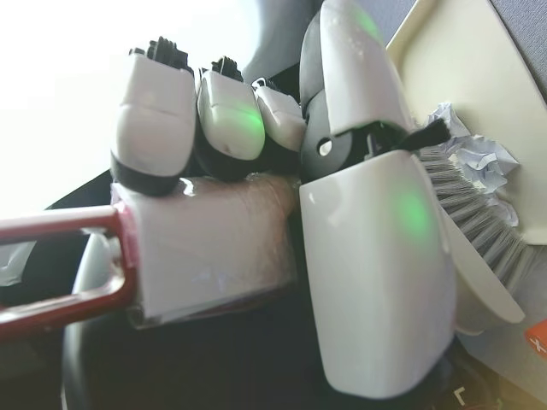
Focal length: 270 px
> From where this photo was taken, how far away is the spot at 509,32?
The spot at 509,32 lies at roughly 12.9 centimeters from the camera.
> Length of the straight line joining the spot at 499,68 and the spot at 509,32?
The straight-line distance between the spot at 499,68 and the spot at 509,32 is 2.1 centimeters.
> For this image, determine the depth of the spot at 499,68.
In this image, the depth of the spot at 499,68 is roughly 14.6 centimeters.
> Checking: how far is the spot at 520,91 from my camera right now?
The depth at the spot at 520,91 is 14.2 centimeters.
